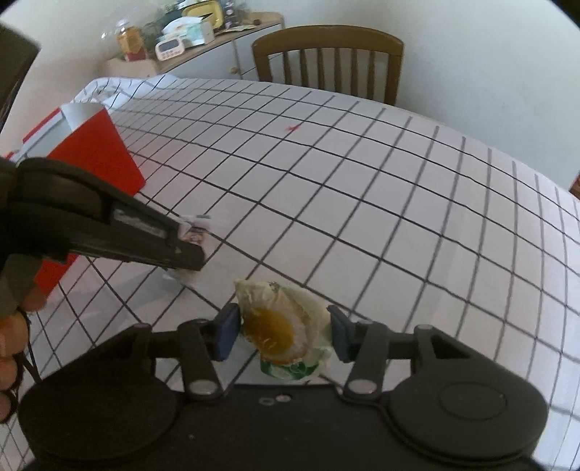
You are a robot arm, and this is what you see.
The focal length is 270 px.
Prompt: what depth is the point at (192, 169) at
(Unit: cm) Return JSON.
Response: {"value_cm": 28.0}

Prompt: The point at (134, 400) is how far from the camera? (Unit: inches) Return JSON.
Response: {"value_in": 1.8}

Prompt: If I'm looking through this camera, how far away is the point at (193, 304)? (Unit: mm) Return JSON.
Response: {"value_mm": 188}

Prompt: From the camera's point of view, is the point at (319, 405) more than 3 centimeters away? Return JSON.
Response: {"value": true}

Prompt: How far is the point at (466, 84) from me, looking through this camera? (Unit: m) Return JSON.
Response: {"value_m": 0.629}

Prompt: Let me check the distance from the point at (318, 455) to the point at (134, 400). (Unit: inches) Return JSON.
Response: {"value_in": 1.6}

